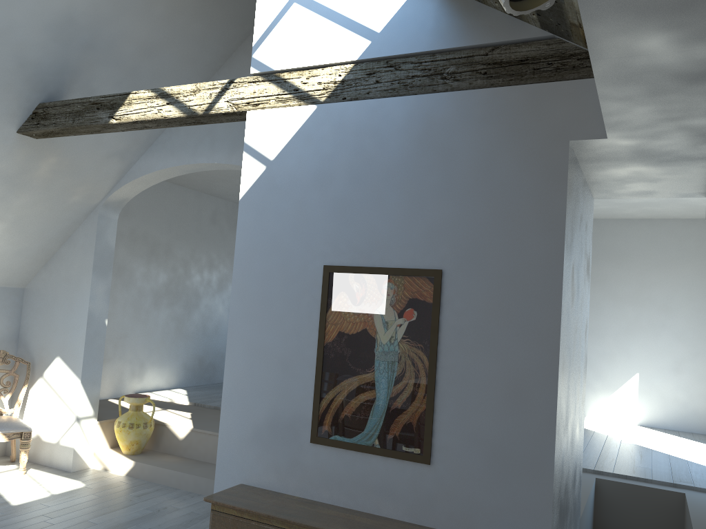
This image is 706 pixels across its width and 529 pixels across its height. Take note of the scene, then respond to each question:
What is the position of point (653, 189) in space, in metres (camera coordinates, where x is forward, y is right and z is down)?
(4.04, 1.98, -0.50)

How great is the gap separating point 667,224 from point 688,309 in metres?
1.22

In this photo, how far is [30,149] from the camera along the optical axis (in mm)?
5303

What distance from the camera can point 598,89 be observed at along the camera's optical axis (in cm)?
243

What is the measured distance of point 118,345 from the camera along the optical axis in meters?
7.95

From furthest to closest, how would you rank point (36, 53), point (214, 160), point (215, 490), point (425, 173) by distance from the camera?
1. point (214, 160)
2. point (36, 53)
3. point (215, 490)
4. point (425, 173)

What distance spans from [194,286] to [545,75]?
703 centimetres

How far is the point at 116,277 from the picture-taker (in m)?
7.88

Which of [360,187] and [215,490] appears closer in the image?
[360,187]

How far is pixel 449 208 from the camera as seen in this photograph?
336 centimetres

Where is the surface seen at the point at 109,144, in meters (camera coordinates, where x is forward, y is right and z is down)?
(5.78, -2.30, -1.14)

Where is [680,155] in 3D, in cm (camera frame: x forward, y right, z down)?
(323, 173, -58)

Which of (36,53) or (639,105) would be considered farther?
(36,53)

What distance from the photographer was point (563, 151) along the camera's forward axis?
10.3 ft

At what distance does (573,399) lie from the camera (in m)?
3.70

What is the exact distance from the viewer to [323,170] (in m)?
3.74

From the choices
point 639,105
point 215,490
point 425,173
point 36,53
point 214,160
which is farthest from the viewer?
point 214,160

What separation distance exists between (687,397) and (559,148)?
265 inches

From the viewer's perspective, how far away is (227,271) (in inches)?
391

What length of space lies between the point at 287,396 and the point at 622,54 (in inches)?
101

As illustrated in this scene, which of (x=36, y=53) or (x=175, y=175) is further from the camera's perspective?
(x=175, y=175)

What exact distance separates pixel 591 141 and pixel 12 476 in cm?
592

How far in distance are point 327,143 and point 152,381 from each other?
5.95m
